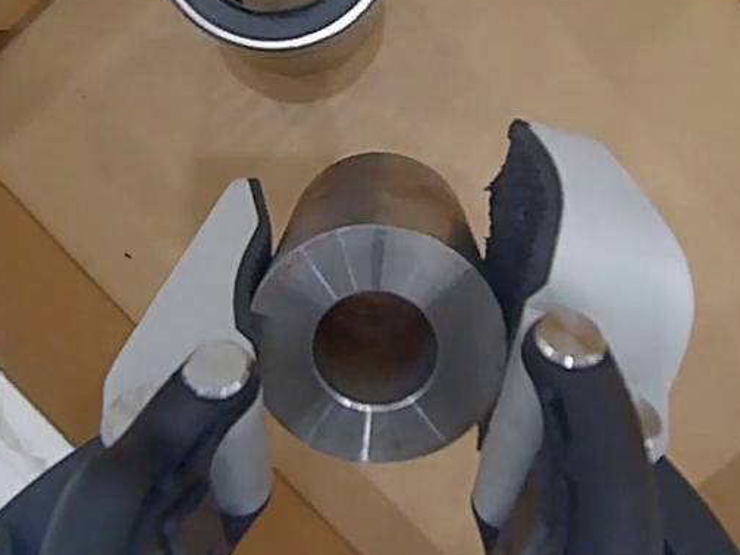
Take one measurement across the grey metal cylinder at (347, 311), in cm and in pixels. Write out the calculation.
Real size ≈ 3.5 cm
Edge pixels: (259, 324), (491, 292)
Size in pixels = √((491 − 259)² + (324 − 292)²) = 234 px
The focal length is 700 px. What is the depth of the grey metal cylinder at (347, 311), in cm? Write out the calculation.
Depth = focal length × real size ÷ size in pixels = 700 × 3.5 ÷ 234 = 10.5 cm
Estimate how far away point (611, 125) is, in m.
0.206
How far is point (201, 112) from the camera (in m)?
0.210
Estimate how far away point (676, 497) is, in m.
0.080
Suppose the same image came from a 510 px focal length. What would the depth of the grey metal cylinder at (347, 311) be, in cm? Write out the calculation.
Depth = focal length × real size ÷ size in pixels = 510 × 3.5 ÷ 234 = 7.6 cm
